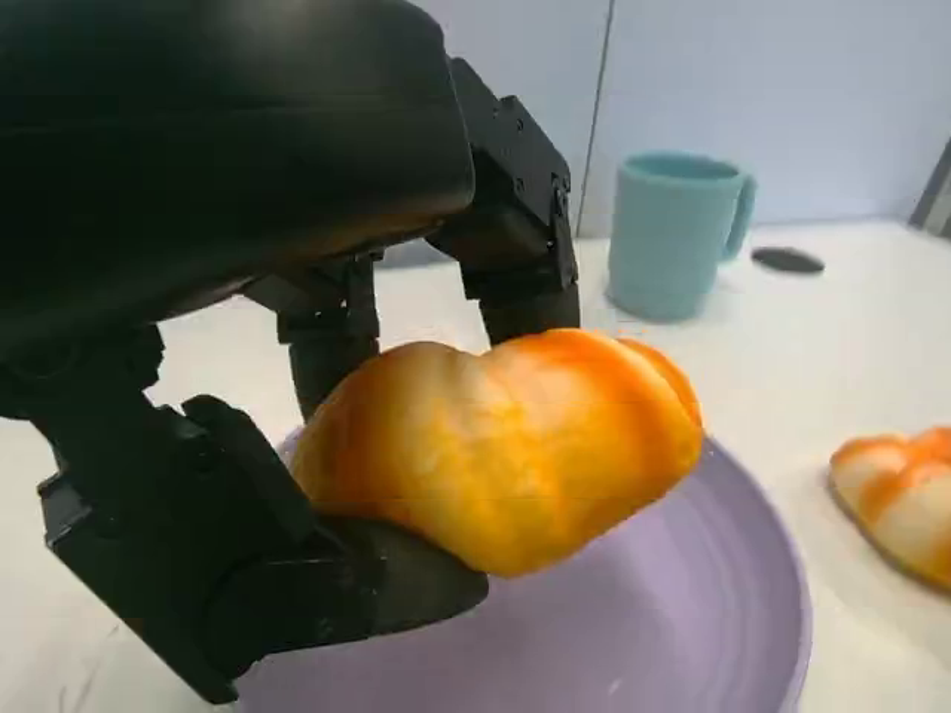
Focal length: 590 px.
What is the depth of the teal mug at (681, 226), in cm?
36.2
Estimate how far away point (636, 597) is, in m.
0.206
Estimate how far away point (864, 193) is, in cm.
51.5
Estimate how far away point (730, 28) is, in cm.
38.9
